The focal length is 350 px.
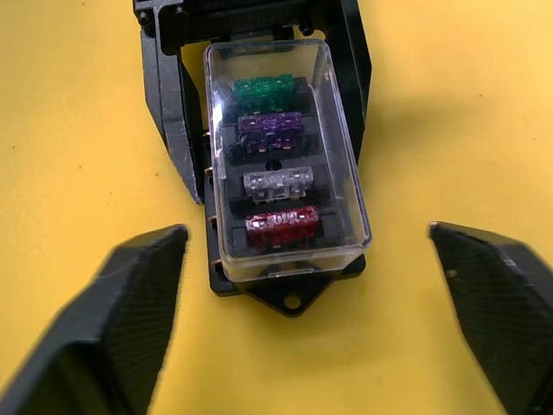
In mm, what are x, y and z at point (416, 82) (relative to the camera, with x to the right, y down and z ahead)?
(61, -54, 152)

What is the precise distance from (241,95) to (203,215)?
0.141ft

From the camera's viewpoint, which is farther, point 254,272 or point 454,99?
point 454,99

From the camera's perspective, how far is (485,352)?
78 mm

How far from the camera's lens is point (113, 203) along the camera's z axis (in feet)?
0.410

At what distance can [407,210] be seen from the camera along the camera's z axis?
0.124 m

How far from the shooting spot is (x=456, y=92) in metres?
0.151

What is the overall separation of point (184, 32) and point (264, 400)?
0.125 metres

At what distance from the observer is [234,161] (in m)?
0.116

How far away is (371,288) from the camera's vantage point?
11.4cm

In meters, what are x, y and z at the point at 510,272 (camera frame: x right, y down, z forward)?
(0.046, 0.013, 0.069)

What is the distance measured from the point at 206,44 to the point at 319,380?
140mm

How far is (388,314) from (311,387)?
0.105 ft

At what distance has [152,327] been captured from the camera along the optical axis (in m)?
0.075

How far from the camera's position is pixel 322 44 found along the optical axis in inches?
4.68

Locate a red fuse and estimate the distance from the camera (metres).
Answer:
(281, 225), 0.103 metres
